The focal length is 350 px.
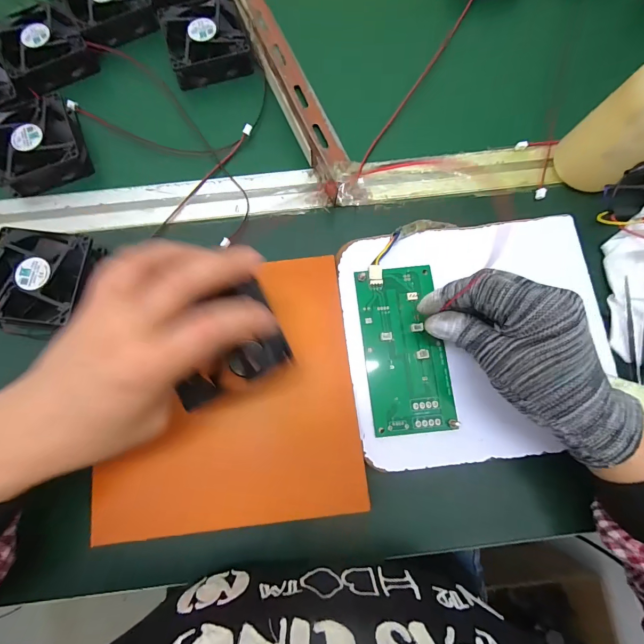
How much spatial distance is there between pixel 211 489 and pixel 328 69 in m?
0.55

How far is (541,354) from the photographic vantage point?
21.0 cm

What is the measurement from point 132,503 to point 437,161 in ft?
1.31

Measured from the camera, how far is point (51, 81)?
0.34 m

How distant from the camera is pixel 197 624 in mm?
192

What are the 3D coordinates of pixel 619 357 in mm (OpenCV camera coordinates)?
(251, 30, 307)

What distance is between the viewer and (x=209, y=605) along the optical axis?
20.4 centimetres

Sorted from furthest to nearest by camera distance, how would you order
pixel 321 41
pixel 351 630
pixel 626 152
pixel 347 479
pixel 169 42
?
pixel 321 41, pixel 169 42, pixel 626 152, pixel 347 479, pixel 351 630

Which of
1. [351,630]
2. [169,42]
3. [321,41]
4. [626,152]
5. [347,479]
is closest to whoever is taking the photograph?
[351,630]

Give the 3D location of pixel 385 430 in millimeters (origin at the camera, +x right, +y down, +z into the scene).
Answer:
(48, 84, 271)

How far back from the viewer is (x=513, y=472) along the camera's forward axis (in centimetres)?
29.3

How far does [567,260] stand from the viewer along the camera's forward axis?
1.022 feet

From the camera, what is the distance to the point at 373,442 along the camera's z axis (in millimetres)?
272

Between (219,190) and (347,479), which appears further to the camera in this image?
(219,190)

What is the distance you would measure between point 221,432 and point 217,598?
0.10 m

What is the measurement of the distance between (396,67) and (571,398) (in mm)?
508

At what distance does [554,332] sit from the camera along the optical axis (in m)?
0.20

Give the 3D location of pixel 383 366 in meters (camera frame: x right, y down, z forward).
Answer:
(0.049, 0.036, 0.282)

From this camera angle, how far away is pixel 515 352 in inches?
8.59

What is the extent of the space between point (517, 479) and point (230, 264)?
282 millimetres

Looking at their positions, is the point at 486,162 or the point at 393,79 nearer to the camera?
the point at 486,162

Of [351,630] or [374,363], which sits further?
[374,363]

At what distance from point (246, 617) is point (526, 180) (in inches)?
16.44
